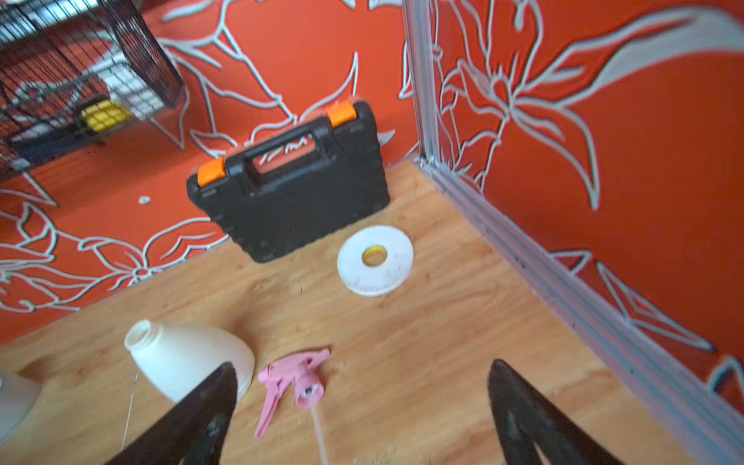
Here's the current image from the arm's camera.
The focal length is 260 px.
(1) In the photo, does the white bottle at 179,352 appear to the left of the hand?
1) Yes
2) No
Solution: 1) Yes
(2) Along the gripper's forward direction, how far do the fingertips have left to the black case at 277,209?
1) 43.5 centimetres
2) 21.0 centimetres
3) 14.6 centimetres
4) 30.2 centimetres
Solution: 4) 30.2 centimetres
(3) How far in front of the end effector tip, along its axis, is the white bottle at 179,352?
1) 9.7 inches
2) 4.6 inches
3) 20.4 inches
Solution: 2) 4.6 inches
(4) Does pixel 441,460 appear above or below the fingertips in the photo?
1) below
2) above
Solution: 1) below
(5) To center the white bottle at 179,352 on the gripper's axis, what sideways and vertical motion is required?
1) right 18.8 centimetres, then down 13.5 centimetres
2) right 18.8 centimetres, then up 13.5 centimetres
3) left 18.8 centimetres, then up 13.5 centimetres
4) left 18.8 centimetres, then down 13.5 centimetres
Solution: 4) left 18.8 centimetres, then down 13.5 centimetres
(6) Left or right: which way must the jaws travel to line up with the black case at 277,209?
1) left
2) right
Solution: 1) left
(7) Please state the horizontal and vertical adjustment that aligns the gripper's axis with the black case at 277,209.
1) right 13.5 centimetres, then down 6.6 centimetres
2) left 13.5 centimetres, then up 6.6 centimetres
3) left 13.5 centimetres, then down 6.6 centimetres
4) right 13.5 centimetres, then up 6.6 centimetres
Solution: 3) left 13.5 centimetres, then down 6.6 centimetres
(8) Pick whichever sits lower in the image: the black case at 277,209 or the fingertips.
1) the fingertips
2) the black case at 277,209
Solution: 1) the fingertips
